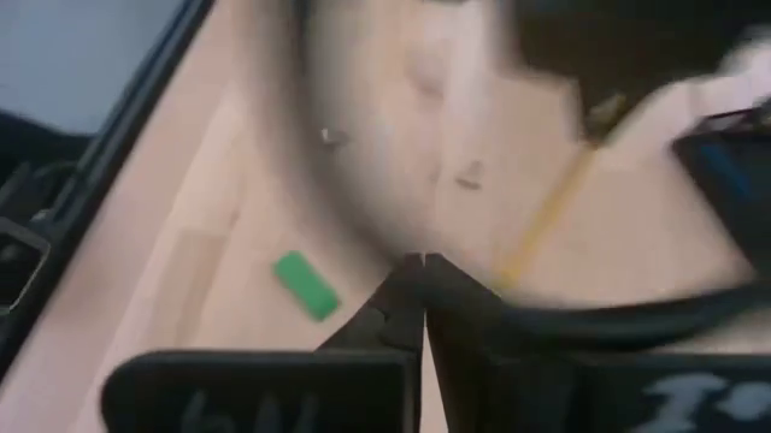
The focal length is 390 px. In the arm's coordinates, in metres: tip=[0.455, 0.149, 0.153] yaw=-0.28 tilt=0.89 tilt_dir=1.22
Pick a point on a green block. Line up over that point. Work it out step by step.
Green block: pixel (298, 276)
Where the gripper would land: (380, 368)
Error right in the image ≈ -0.056 m
Error up in the image ≈ 0.056 m
Image right, in the arm's axes = (cos(yaw), sin(yaw)) = (cos(-0.28), sin(-0.28)) = (0.961, -0.276)
Image up, in the arm's axes = (-sin(yaw), cos(yaw)) = (0.276, 0.961)
Move = error right * image right + error up * image up = -0.056 * (0.961, -0.276) + 0.056 * (0.276, 0.961) = (-0.038, 0.069) m
Target = tip + move = (0.455, 0.149) + (-0.038, 0.069) = (0.417, 0.218) m
Length of the move = sqrt((-0.038)^2 + 0.069^2) = 0.079 m
Lined up to begin with (within 0.02 m)? 0.079 >= 0.02, so no
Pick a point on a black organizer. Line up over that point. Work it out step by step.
Black organizer: pixel (60, 167)
Where the gripper would land: (380, 368)
Error right in the image ≈ -0.223 m
Error up in the image ≈ 0.122 m
Image right, in the arm's axes = (cos(yaw), sin(yaw)) = (cos(-0.28), sin(-0.28)) = (0.961, -0.276)
Image up, in the arm's axes = (-sin(yaw), cos(yaw)) = (0.276, 0.961)
Move = error right * image right + error up * image up = -0.223 * (0.961, -0.276) + 0.122 * (0.276, 0.961) = (-0.181, 0.179) m
Target = tip + move = (0.455, 0.149) + (-0.181, 0.179) = (0.274, 0.328) m
Length of the move = sqrt((-0.181)^2 + 0.179^2) = 0.255 m
Lined up to begin with (within 0.02 m)? 0.255 >= 0.02, so no
